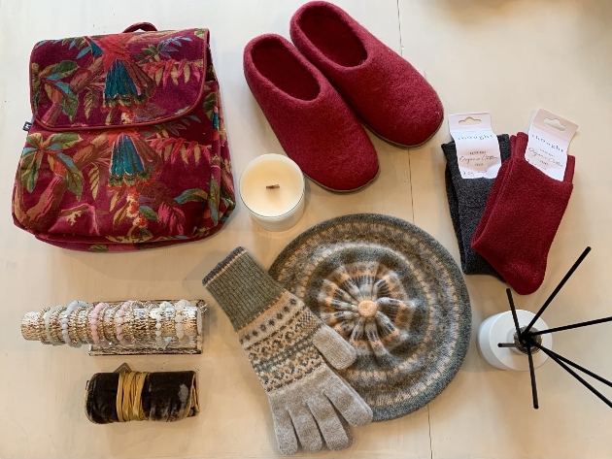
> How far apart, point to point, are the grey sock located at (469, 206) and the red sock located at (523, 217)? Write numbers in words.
Seven centimetres
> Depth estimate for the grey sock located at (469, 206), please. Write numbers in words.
Ninety-three centimetres
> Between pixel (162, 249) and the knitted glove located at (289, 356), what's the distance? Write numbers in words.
Twenty-four centimetres
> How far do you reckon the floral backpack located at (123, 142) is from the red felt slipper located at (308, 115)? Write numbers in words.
Twenty-four centimetres
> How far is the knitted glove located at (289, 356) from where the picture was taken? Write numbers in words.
Eighty-nine centimetres
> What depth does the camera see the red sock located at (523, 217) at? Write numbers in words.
Ninety centimetres
